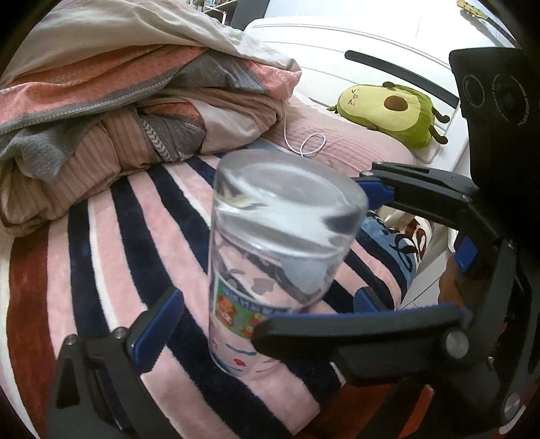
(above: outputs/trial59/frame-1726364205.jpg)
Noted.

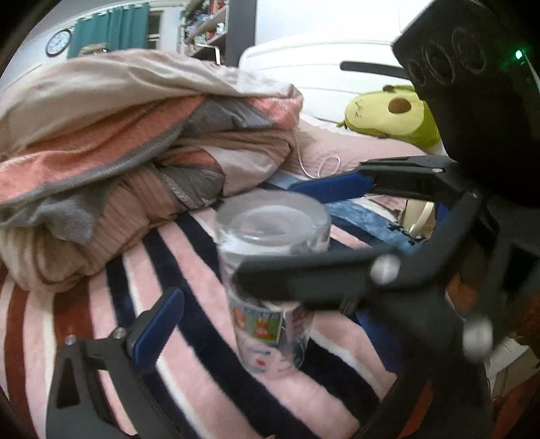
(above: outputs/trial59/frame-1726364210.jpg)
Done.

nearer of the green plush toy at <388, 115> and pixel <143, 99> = pixel <143, 99>
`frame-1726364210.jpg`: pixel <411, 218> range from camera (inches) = 12.3
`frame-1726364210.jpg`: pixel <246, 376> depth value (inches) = 5.7
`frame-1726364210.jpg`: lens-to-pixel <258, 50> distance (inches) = 40.7
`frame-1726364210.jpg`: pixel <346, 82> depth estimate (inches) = 28.3
